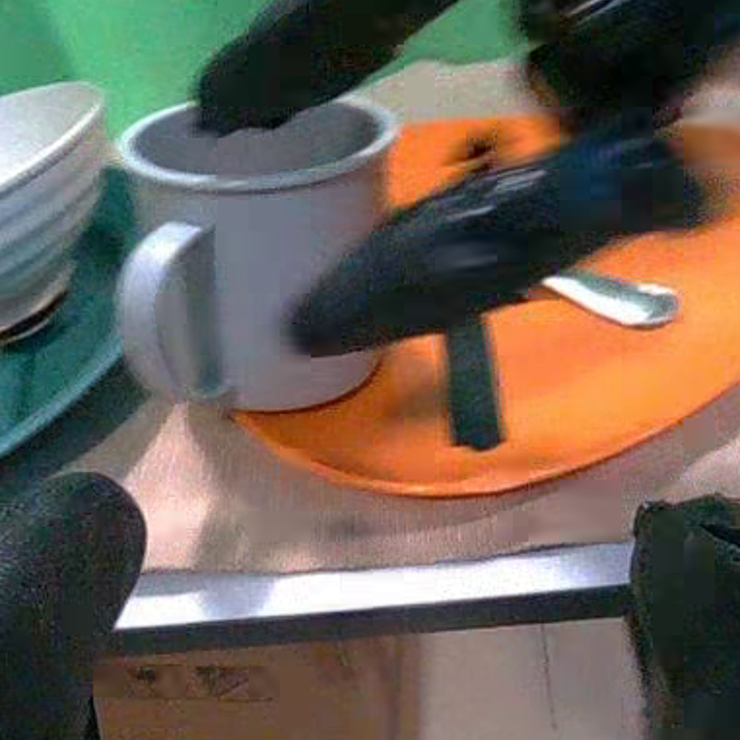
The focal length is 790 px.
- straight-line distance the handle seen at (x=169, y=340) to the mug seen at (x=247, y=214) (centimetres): 3.9
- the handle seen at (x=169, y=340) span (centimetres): 4.5
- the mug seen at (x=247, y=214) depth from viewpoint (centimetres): 20.2
